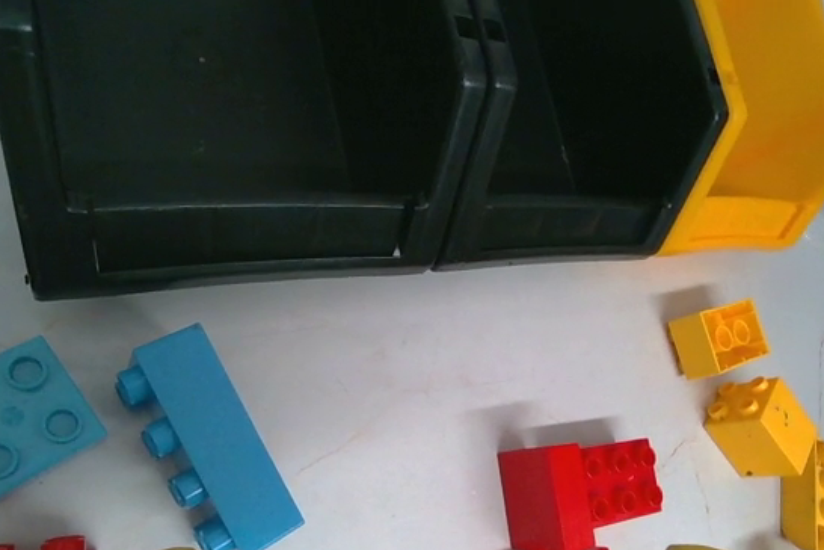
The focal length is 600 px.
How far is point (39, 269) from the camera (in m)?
0.14
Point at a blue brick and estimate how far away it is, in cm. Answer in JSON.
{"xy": [210, 443], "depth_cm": 15.8}
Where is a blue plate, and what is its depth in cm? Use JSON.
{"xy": [6, 416], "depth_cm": 14.7}
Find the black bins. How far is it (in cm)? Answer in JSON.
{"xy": [242, 132], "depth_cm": 21.3}
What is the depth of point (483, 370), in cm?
24.6
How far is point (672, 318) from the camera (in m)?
0.31
